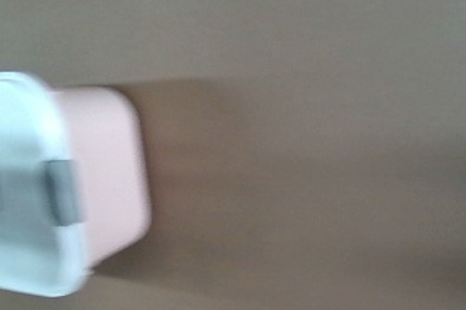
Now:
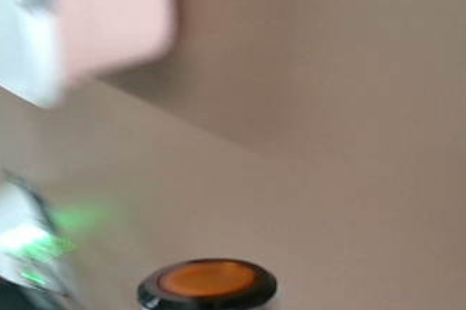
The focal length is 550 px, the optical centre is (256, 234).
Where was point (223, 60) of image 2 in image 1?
[198, 234]
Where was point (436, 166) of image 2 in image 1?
[385, 276]
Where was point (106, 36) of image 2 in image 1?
[110, 232]
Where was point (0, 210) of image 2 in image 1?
out of view
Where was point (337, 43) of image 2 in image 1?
[295, 209]
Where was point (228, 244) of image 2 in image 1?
out of view
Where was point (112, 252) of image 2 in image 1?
out of view
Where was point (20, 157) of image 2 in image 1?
out of view
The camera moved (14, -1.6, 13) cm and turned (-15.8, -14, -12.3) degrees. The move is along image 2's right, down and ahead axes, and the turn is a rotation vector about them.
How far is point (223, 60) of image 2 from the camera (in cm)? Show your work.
Same point in image 1: (198, 234)
Lens distortion: small
Corrected for the turn = (198, 234) rotated by (15.8, 14, 12.3) degrees = (352, 80)
Shift in x = 352 - 223 = 129 px
Pixels from centre = 352 - 256 = 96 px
Depth = (focal length · move right - pixels from centre · move ahead) / shift = (550 · 14 - 96 · 13) / 129 = (7700 - 1248) / 129 = 6452 / 129 = 50.0 cm
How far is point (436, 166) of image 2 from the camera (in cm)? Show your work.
Same point in image 1: (385, 276)
Lens distortion: small
Corrected for the turn = (385, 276) rotated by (15.8, 14, 12.3) degrees = (544, 165)
Shift in x = 544 - 436 = 108 px
Pixels from centre = 544 - 256 = 288 px
Depth = (focal length · move right - pixels from centre · move ahead) / shift = (550 · 14 - 288 · 13) / 108 = (7700 - 3744) / 108 = 3956 / 108 = 36.6 cm
